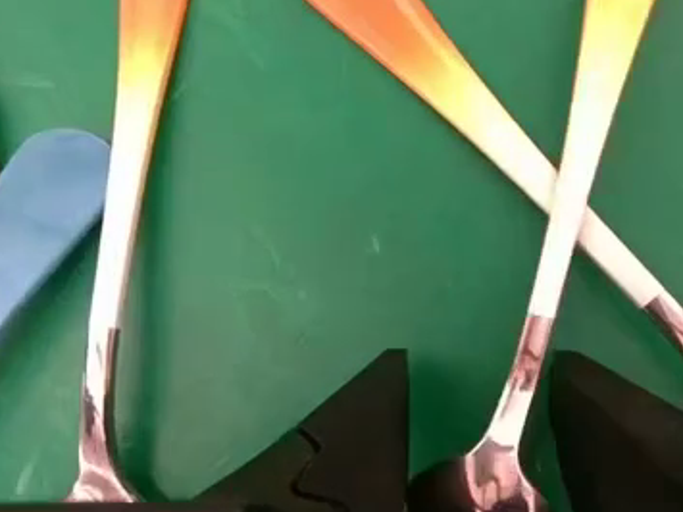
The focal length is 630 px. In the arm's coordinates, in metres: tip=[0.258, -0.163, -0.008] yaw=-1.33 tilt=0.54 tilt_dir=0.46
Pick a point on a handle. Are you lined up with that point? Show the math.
Handle: at (39, 212)
Where the gripper would land: (481, 378)
Offset right in the image ≈ -0.080 m
Offset up in the image ≈ 0.030 m
Image right, in the arm's axes = (cos(yaw), sin(yaw)) = (cos(-1.33), sin(-1.33)) = (0.238, -0.971)
Image up, in the arm's axes = (-sin(yaw), cos(yaw)) = (0.971, 0.238)
Move = offset right × image right + offset up × image up = -0.080 × (0.238, -0.971) + 0.030 × (0.971, 0.238) = (0.010, 0.085) m
Target = tip + move = (0.258, -0.163) + (0.010, 0.085) = (0.268, -0.078) m
Distance to move = √(0.010² + 0.085²) = 0.086 m
Lined up (within 0.02 m)? 0.086 ≥ 0.02, so no
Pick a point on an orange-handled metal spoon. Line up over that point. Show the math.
Orange-handled metal spoon: at (154, 31)
Where the gripper would land: (481, 378)
Offset right in the image ≈ -0.061 m
Offset up in the image ≈ 0.065 m
Image right, in the arm's axes = (cos(yaw), sin(yaw)) = (cos(-1.33), sin(-1.33)) = (0.238, -0.971)
Image up, in the arm's axes = (-sin(yaw), cos(yaw)) = (0.971, 0.238)
Move = offset right × image right + offset up × image up = -0.061 × (0.238, -0.971) + 0.065 × (0.971, 0.238) = (0.049, 0.075) m
Target = tip + move = (0.258, -0.163) + (0.049, 0.075) = (0.307, -0.088) m
Distance to move = √(0.049² + 0.075²) = 0.090 m
Lined up to begin with (within 0.02 m)? 0.090 ≥ 0.02, so no
